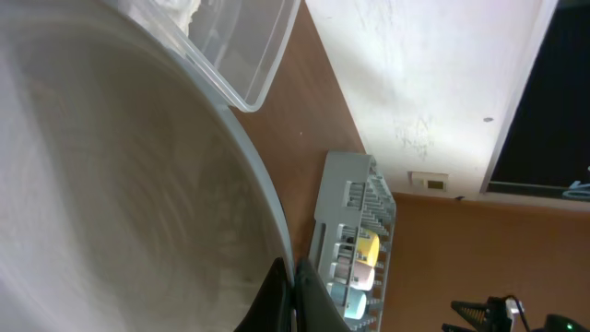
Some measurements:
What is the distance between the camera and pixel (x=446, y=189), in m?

1.155 m

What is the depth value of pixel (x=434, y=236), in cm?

118.6 cm

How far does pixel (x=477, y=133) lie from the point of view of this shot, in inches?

31.0 in

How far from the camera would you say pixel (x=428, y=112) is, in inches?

29.9 in

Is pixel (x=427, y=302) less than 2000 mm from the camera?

yes

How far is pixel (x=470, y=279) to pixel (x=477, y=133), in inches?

23.6 in

